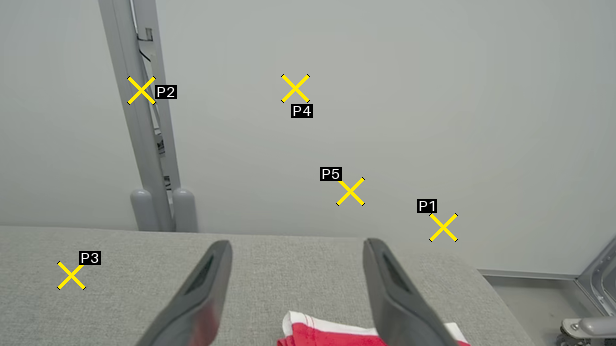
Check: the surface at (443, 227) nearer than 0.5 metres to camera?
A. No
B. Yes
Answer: A. No
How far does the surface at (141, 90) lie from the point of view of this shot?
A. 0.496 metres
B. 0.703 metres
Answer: A. 0.496 metres
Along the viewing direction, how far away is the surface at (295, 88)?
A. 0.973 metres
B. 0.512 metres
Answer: B. 0.512 metres
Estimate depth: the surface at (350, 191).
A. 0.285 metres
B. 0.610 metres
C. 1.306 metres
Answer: B. 0.610 metres
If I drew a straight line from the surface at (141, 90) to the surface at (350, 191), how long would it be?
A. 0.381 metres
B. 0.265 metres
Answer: A. 0.381 metres
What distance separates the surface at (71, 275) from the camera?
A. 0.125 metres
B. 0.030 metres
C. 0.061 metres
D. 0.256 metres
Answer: D. 0.256 metres
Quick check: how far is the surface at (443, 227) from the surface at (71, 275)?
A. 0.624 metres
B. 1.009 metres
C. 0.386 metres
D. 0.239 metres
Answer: A. 0.624 metres
